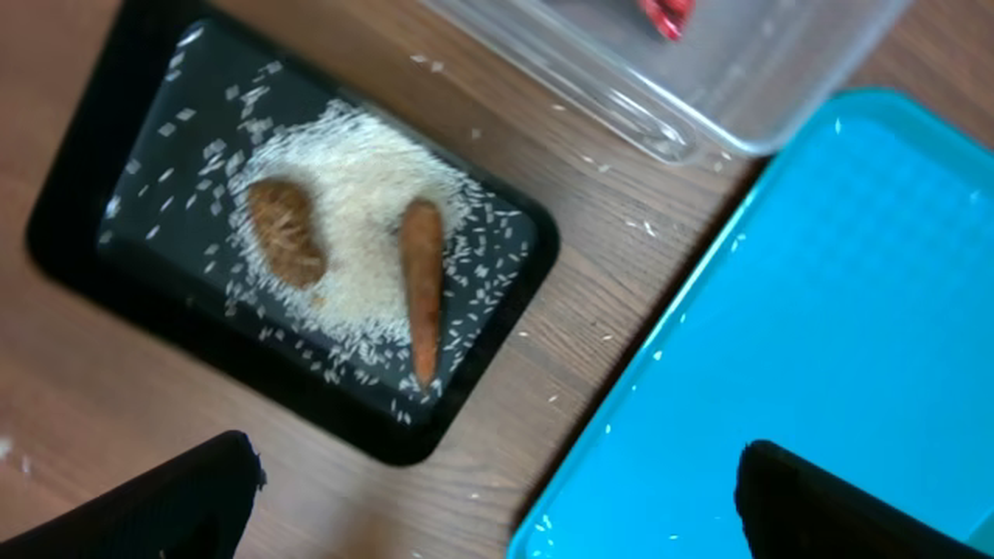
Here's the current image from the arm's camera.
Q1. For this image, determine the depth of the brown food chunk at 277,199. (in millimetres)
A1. Its depth is about 292 millimetres.

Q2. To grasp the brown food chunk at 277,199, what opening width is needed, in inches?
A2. I'd estimate 1.2 inches.

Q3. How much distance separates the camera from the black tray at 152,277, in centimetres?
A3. It's 32.7 centimetres away.

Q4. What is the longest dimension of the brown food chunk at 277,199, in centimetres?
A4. It measures roughly 6.7 centimetres.

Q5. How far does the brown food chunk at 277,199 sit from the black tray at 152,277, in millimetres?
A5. Around 113 millimetres.

